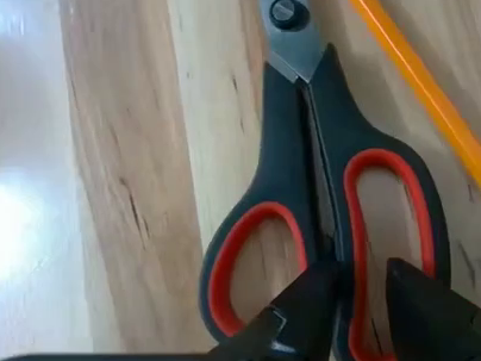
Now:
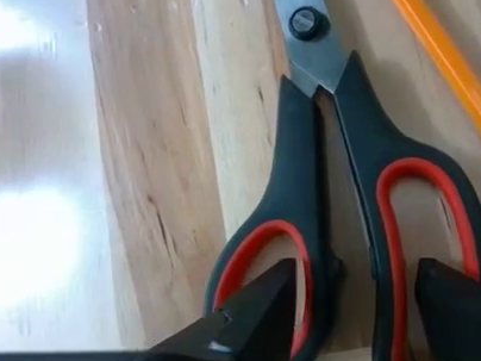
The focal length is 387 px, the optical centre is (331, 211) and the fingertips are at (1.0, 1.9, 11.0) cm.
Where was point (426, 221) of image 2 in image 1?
[389, 208]
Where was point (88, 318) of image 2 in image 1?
[57, 301]
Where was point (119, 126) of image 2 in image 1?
[91, 110]
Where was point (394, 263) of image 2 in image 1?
[357, 248]
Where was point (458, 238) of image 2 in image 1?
[417, 226]
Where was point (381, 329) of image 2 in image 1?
[341, 310]
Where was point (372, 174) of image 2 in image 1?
[340, 163]
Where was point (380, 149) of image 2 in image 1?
[350, 139]
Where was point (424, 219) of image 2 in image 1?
[387, 207]
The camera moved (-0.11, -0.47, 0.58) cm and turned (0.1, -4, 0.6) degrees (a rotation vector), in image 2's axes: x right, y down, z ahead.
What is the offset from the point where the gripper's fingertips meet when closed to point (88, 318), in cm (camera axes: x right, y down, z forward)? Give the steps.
Same point in image 1: (57, 301)
Lens distortion: small
Corrected for the turn = (57, 301) rotated by (-0.1, 4, -0.6) degrees = (97, 300)
Shift in y = 300 − 318 = -18 px
Pixels from centre = 300 − 211 = 89 px
Depth = (focal length × move down − pixels from centre × move ahead) ÷ shift = (387 × (-0.47) − 89 × 0.58) ÷ (-18) = (-181.89 − 51.62) ÷ (-18) = -233.51 ÷ (-18) = 13.0 cm
Right of the camera = (x − centre x) × depth ÷ focal length = (88 − 331) × 13.0 ÷ 387 = -8.2 cm
Down from the camera = (y − centre y) × depth ÷ focal length = (318 − 211) × 13.0 ÷ 387 = 3.6 cm
From the fingertips = (right, down, depth) − fingertips = (-8.2, 3.6, 13.0) − (1.0, 1.9, 11.0) = (-9.2, 1.7, 2.0) cm
Between the fingers? no
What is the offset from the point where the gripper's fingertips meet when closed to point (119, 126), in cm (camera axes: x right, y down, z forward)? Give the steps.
Same point in image 1: (91, 110)
Lens distortion: small
Corrected for the turn = (91, 110) rotated by (-0.1, 4, -0.6) degrees = (126, 117)
Shift in y = 117 − 126 = -9 px, too small to triangulate
Estimated depth ≈ 13.1 cm
Right of the camera = (x − centre x) × depth ÷ focal length = (119 − 331) × 13.1 ÷ 387 = -7.2 cm
Down from the camera = (y − centre y) × depth ÷ focal length = (126 − 211) × 13.1 ÷ 387 = -2.9 cm
From the fingertips = (right, down, depth) − fingertips = (-7.2, -2.9, 13.1) − (1.0, 1.9, 11.0) = (-8.2, -4.8, 2.1) cm
Between the fingers? no
